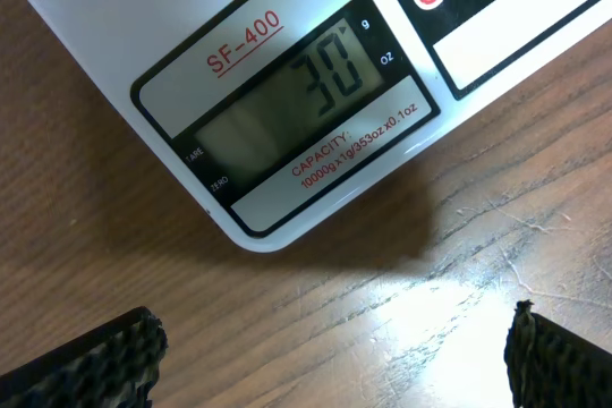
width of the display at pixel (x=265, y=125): 1.9 cm
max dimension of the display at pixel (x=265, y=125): 5.1 cm
